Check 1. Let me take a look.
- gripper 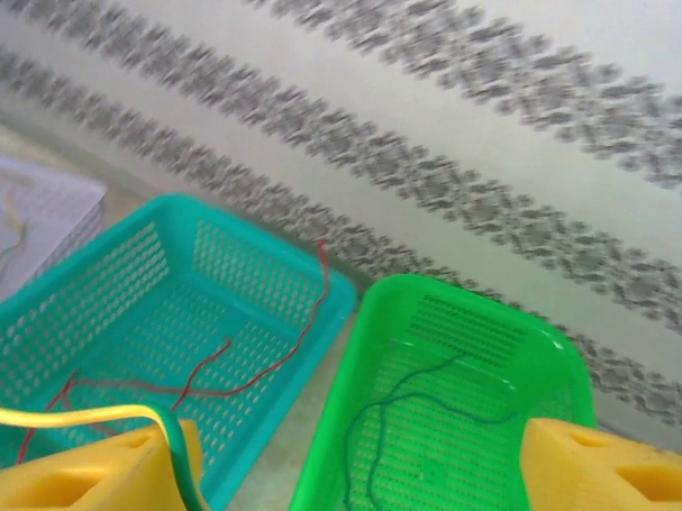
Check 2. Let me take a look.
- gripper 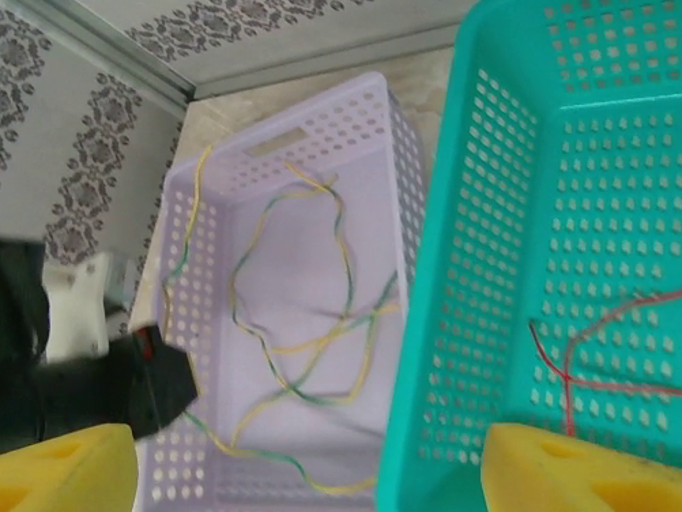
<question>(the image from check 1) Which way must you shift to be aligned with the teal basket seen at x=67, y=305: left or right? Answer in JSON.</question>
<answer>{"result": "left"}</answer>
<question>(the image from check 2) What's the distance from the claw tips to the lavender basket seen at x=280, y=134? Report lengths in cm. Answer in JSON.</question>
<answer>{"result_cm": 41.4}</answer>
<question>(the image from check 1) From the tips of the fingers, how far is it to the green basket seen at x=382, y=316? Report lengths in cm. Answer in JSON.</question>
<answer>{"result_cm": 43.1}</answer>
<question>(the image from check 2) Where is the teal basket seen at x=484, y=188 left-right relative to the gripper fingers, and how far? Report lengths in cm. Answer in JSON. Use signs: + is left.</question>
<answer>{"left_cm": -11.6}</answer>
